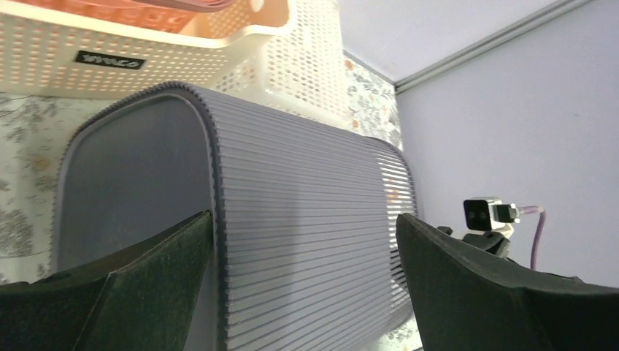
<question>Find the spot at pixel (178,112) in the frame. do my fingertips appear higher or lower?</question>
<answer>Lower.</answer>
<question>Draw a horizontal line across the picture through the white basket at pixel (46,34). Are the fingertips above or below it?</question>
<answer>Below.</answer>
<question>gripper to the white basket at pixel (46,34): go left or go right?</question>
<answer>Left.</answer>
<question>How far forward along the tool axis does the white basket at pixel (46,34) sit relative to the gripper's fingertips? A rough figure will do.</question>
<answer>15cm.</answer>
